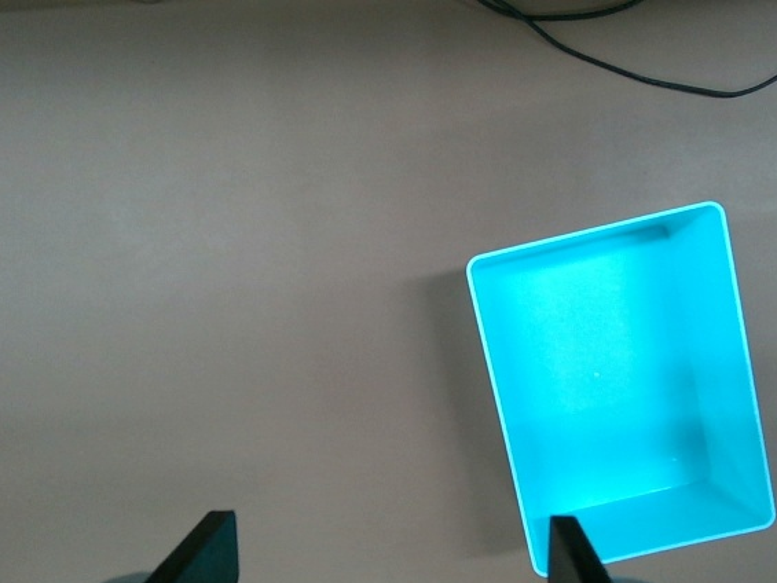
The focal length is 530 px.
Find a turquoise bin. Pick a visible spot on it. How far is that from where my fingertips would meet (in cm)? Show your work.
Where the fingertips would meet: pixel (397, 525), depth ≈ 16.4 cm
Turquoise bin: pixel (607, 371), depth ≈ 59.3 cm
Forward = object depth − fingertip depth = 59.3 − 16.4 = 42.9 cm
Right of the fingertips ≈ 20.6 cm
Down from the fingertips ≈ -1.5 cm
Straight-line distance = √(forward² + right² + down²) = √(42.9² + 20.6² + (-1.5)²) = 47.6 cm
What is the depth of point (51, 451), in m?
0.61
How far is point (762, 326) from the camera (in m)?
0.59
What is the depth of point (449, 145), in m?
0.57
